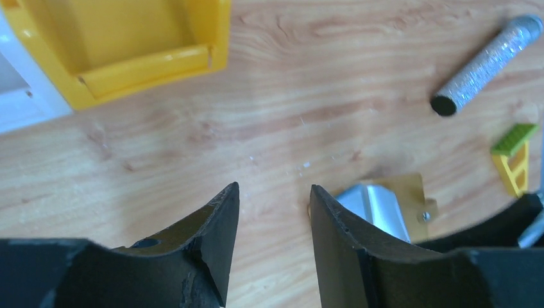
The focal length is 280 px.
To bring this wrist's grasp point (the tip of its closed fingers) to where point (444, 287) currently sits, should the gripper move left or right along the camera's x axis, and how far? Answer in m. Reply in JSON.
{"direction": "right", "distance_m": 0.025}

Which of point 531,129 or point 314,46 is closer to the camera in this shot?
point 314,46

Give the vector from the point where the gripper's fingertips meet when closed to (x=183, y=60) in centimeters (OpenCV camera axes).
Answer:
(-7.1, -9.2, 6.4)

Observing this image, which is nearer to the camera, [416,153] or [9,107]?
[9,107]

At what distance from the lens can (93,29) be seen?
0.217 meters

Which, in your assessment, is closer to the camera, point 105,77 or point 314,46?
point 105,77

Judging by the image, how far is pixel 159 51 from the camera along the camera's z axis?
0.240 m

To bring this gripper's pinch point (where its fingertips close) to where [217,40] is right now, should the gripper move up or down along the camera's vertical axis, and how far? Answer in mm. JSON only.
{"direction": "up", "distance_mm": 106}

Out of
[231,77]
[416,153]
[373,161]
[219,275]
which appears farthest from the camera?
[416,153]

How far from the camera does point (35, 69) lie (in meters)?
0.160

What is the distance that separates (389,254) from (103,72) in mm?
207

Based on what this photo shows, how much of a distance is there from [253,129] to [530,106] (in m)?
0.588

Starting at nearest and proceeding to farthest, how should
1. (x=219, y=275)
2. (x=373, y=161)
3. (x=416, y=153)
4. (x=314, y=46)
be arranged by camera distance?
1. (x=219, y=275)
2. (x=314, y=46)
3. (x=373, y=161)
4. (x=416, y=153)

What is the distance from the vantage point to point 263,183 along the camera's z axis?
30.6 cm

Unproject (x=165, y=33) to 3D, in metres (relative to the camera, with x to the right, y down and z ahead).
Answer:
(-0.098, -0.107, 0.240)

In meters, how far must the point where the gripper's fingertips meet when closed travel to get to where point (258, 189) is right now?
0.157

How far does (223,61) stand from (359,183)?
23.0cm

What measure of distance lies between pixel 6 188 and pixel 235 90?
0.200m

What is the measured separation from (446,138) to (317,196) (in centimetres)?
40.5

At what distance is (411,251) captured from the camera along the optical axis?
66 millimetres

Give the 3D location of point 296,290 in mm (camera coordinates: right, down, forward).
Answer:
(25, 169, 348)

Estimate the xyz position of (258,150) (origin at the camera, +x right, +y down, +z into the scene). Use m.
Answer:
(-0.020, -0.007, 0.298)

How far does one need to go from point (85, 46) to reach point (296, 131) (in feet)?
0.681

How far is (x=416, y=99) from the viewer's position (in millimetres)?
394

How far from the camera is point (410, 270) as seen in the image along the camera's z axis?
1.73 inches

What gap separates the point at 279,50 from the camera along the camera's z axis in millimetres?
292

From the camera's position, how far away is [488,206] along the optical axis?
20.70 inches
